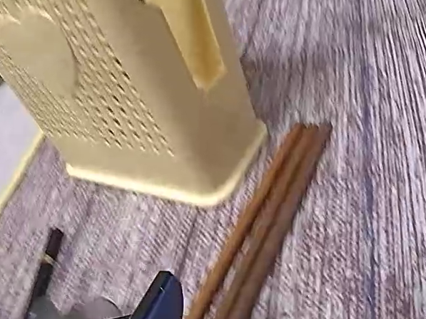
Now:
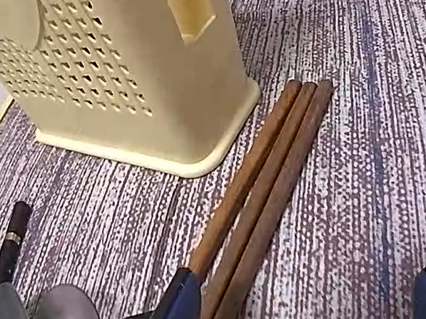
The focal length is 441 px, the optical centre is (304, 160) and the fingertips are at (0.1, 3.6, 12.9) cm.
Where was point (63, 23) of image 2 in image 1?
[95, 75]
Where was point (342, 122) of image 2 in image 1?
[339, 157]
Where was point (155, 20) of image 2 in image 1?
[173, 75]
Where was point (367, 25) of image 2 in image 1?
[364, 68]
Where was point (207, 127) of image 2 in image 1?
[221, 163]
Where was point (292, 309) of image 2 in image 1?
[292, 318]
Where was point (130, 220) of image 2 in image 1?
[154, 244]
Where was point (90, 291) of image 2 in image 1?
[120, 305]
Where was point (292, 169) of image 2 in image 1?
[294, 199]
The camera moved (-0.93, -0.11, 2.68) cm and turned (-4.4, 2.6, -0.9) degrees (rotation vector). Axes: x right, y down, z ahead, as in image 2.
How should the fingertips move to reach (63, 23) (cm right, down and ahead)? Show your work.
In image 1: (95, 75)
Lens distortion: too large to triangulate
Estimated depth ≈ 13.4 cm
Right of the camera ≈ -8.6 cm
Down from the camera ≈ -4.9 cm
From the fingertips = (right, down, depth) - fingertips = (-8.6, -4.9, 13.4) - (0.1, 3.6, 12.9) = (-8.7, -8.5, 0.5) cm
Between the fingers? no
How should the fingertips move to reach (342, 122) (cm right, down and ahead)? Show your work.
In image 1: (339, 157)
Lens distortion: small
Corrected for the turn = (339, 157) rotated by (4.4, -2.6, 0.9) degrees = (319, 123)
Disparity in x = 319 - 342 = -23 px
Pixels from centre = 319 - 304 = 15 px
Depth = (focal length × move right - pixels from centre × move ahead) / disparity = (441 × (-0.93) - 15 × 2.68) / (-23) = (-410.13 - 40.2) / (-23) = -450.33 / (-23) = 19.6 cm
Right of the camera = (x - centre x) × depth / focal length = (342 - 304) × 19.6 / 441 = 1.7 cm
Down from the camera = (y - centre y) × depth / focal length = (122 - 160) × 19.6 / 441 = -1.7 cm
From the fingertips = (right, down, depth) - fingertips = (1.7, -1.7, 19.6) - (0.1, 3.6, 12.9) = (1.6, -5.3, 6.7) cm
Between the fingers? no
